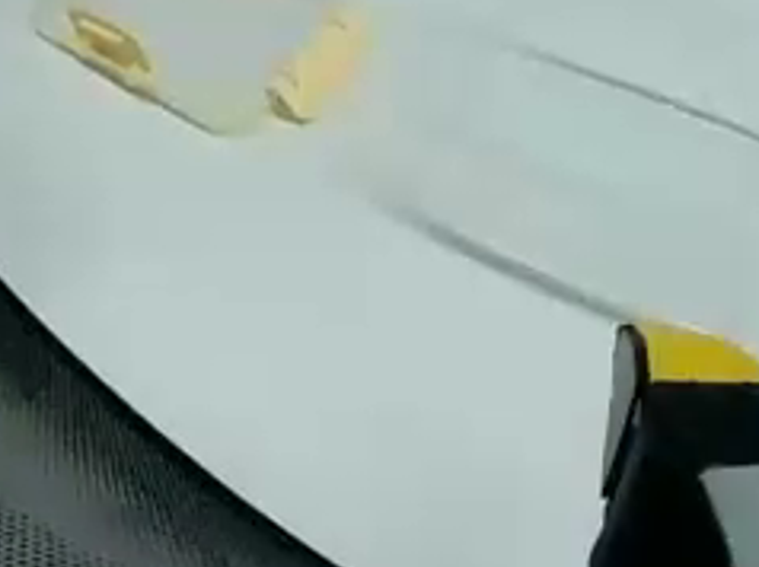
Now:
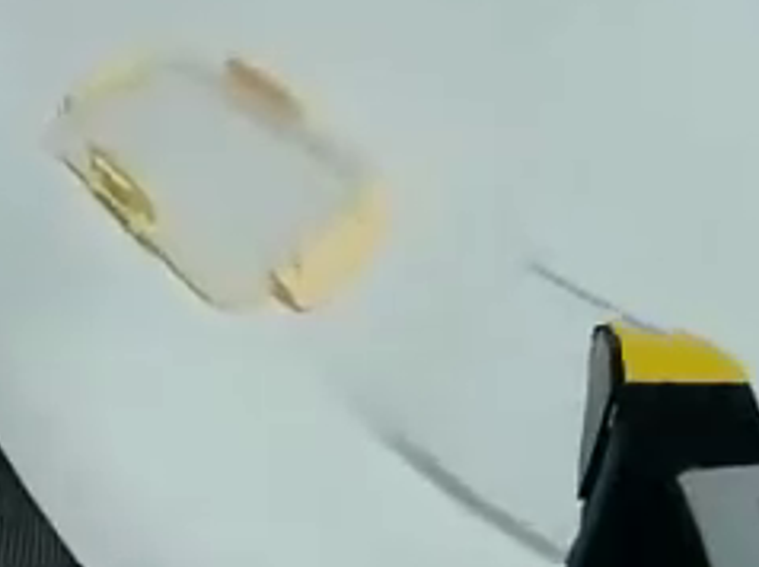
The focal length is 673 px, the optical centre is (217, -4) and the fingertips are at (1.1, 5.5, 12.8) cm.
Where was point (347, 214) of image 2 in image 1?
[330, 31]
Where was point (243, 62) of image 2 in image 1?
out of view
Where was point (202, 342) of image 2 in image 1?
[205, 168]
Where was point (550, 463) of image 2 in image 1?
[562, 216]
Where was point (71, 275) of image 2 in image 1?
[73, 137]
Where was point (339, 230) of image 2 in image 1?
[326, 47]
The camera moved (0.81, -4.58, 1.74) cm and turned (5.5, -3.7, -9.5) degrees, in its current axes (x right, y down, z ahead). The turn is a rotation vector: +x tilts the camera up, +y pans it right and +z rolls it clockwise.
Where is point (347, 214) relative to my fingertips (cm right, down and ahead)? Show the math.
Same point in image 1: (330, 31)
Lens distortion: too large to triangulate
Depth by eye ≈ 31.3 cm
Right of the camera ≈ 6.3 cm
Down from the camera ≈ 10.7 cm
Offset = (right, down, depth) - fingertips = (6.3, 10.7, 31.3) - (1.1, 5.5, 12.8) = (5.2, 5.2, 18.5) cm
Between the fingers? no
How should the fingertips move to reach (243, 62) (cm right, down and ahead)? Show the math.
Same point in image 1: out of view, so can't triangulate
Depth by eye ≈ 37.4 cm
Right of the camera = (x - centre x) * depth / focal length = (243 - 217) * 37.4 / 673 = 1.4 cm
Down from the camera = (y - centre y) * depth / focal length = (62 - (-4)) * 37.4 / 673 = 3.7 cm
Offset = (right, down, depth) - fingertips = (1.4, 3.7, 37.4) - (1.1, 5.5, 12.8) = (0.3, -1.8, 24.6) cm
Between the fingers? no
